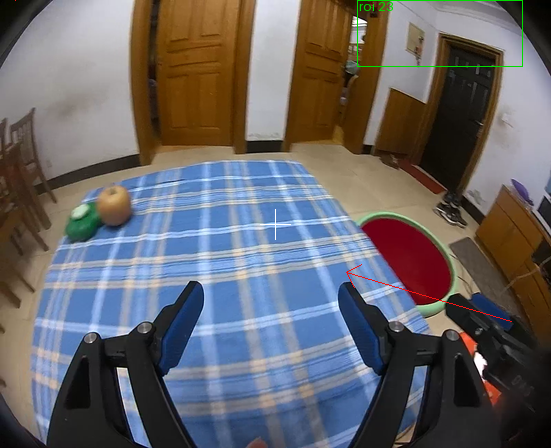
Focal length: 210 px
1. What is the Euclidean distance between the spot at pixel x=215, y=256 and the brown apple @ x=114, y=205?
approximately 0.190 metres
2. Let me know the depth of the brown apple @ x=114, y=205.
approximately 0.266 metres
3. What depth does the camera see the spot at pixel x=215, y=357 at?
approximately 0.176 metres
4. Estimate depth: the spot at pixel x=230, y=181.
approximately 0.416 metres
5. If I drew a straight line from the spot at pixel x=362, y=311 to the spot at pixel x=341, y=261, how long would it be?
approximately 0.212 metres
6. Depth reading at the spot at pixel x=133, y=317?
approximately 0.190 metres
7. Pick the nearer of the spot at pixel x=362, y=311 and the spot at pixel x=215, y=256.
the spot at pixel x=362, y=311
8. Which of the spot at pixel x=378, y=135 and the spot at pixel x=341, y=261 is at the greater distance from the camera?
the spot at pixel x=378, y=135
